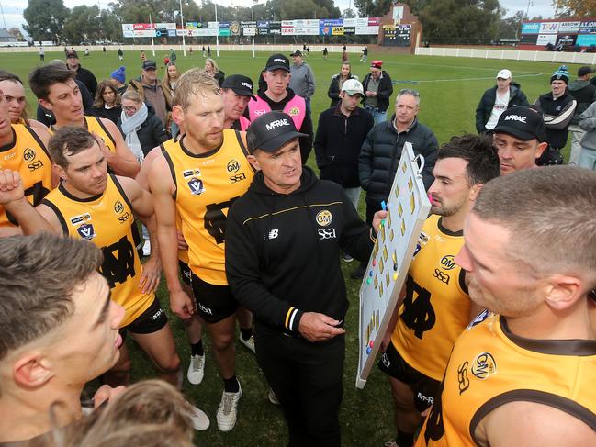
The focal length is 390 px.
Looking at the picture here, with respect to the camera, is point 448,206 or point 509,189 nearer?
point 509,189

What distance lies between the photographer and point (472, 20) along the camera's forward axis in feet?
195

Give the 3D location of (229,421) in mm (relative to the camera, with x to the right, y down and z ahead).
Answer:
(-614, 1770, 3454)

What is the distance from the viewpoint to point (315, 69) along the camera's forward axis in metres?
33.7

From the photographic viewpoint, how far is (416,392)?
2.83m

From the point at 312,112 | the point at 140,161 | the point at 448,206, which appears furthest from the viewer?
the point at 312,112

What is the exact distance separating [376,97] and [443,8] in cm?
5958

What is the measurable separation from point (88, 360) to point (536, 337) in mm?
1618

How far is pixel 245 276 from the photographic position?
256 cm

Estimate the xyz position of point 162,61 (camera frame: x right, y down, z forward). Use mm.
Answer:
(-15307, -18313, 43613)

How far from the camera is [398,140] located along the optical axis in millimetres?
5248

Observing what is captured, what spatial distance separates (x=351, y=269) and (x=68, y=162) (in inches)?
164

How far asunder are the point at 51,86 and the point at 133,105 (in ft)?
7.95

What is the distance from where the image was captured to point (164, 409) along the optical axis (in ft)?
2.95

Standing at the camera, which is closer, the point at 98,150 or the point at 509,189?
the point at 509,189

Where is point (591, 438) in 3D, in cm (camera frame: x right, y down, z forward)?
(86, 63, 113)

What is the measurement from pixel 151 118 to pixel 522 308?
630 cm

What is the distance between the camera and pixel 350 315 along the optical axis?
4933 millimetres

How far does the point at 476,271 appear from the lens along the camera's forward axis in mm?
1469

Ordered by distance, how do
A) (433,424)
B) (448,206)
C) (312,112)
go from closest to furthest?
(433,424)
(448,206)
(312,112)

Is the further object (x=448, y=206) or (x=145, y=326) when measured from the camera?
(x=145, y=326)

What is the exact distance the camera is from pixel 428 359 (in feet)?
8.72

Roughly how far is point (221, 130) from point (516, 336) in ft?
8.13
